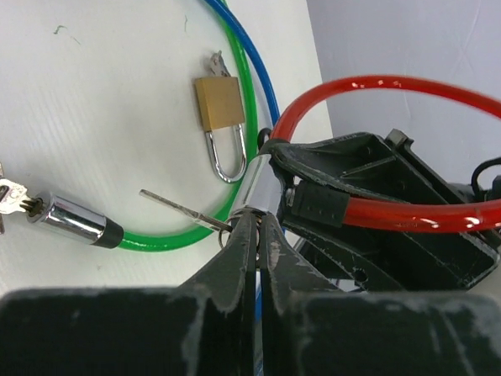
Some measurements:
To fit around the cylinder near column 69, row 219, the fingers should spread two centimetres.
